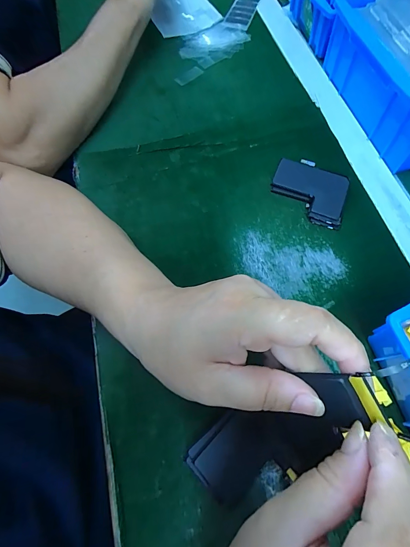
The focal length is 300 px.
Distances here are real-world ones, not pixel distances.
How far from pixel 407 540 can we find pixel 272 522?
0.05m

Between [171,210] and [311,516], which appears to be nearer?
[311,516]

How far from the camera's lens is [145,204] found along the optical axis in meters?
0.31

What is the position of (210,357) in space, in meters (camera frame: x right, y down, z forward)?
(0.003, 0.039, 0.144)

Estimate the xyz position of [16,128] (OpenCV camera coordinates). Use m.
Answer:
(-0.176, -0.138, 0.284)

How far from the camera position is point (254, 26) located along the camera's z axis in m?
0.42

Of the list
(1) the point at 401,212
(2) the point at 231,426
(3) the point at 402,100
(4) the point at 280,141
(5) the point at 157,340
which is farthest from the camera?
(4) the point at 280,141

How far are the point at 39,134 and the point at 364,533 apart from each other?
0.36m

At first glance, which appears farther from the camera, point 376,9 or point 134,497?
point 376,9

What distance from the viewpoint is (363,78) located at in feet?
0.99

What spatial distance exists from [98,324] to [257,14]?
50.4 cm

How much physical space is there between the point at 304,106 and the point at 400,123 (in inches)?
4.77

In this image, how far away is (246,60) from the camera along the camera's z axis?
396 millimetres

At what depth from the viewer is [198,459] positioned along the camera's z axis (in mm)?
224

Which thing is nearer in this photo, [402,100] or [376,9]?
[402,100]

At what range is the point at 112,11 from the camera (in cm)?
33.0

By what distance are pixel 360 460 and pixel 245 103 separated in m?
0.38

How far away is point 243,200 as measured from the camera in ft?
1.01

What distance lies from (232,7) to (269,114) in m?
0.23

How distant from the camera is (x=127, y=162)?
337mm

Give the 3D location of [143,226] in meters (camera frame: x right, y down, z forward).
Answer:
(-0.062, -0.049, 0.306)

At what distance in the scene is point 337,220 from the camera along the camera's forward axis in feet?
0.94

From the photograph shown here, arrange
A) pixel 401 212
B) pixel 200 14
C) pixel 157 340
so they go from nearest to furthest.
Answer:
pixel 157 340, pixel 401 212, pixel 200 14
